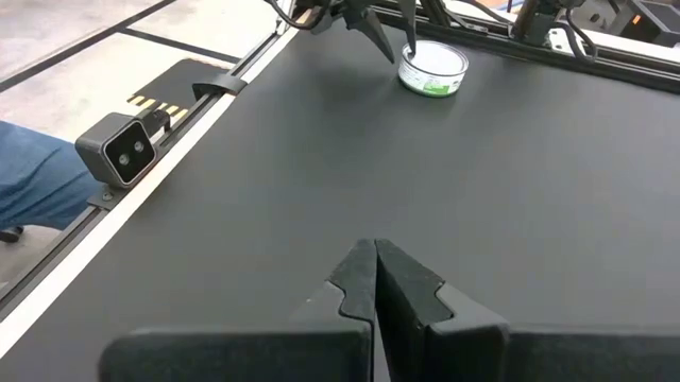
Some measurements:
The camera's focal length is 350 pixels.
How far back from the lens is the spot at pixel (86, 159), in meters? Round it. About 0.27 meters
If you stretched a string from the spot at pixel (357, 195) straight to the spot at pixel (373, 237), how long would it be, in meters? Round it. About 0.05 meters
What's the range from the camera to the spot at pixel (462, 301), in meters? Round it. About 0.07 meters
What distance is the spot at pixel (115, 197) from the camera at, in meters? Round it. About 0.29 meters
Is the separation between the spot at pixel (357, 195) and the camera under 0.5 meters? Yep
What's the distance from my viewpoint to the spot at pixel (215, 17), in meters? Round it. About 2.41 meters
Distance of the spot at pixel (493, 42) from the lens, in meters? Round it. About 0.54 meters
